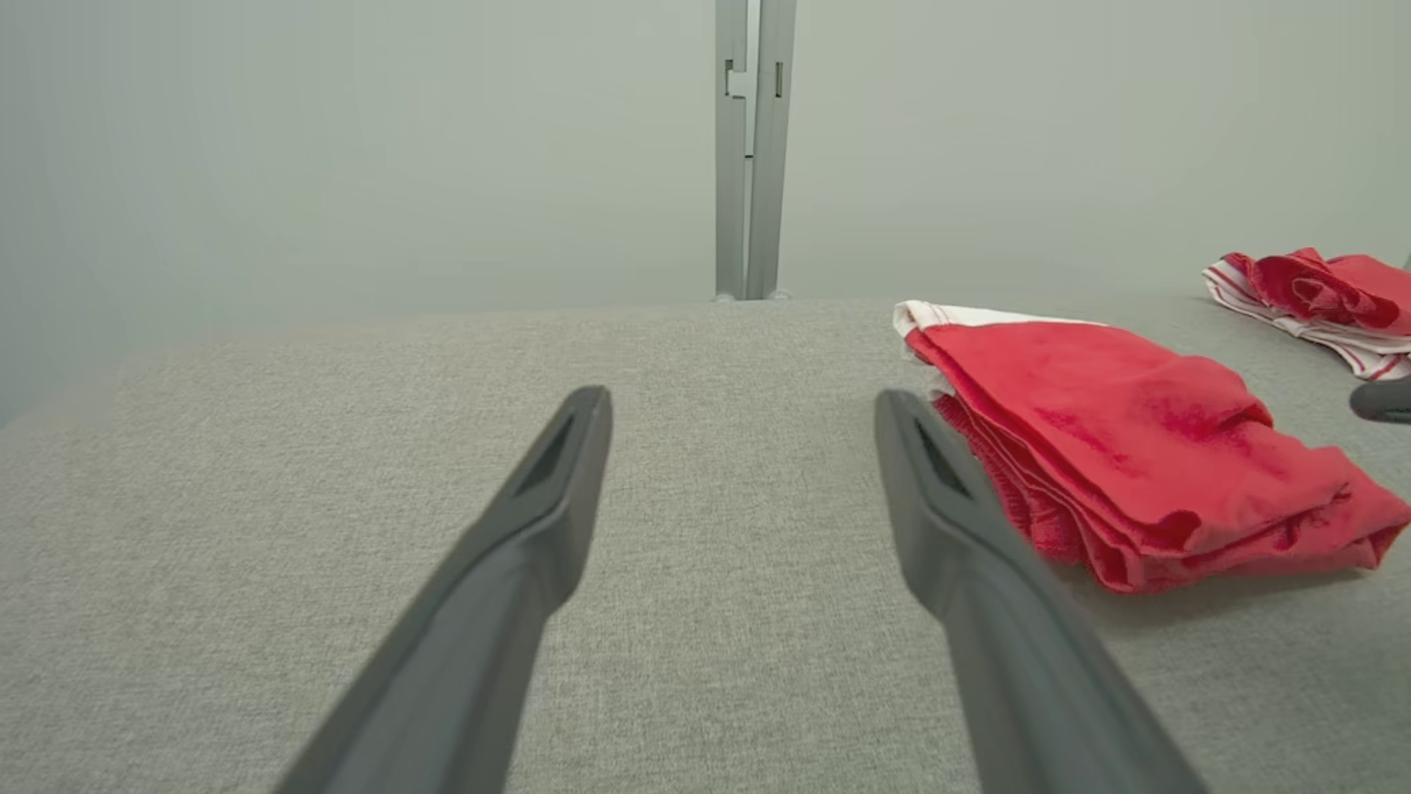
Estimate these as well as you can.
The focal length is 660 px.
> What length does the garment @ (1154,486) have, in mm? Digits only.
186
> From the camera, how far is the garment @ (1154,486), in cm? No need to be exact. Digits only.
23
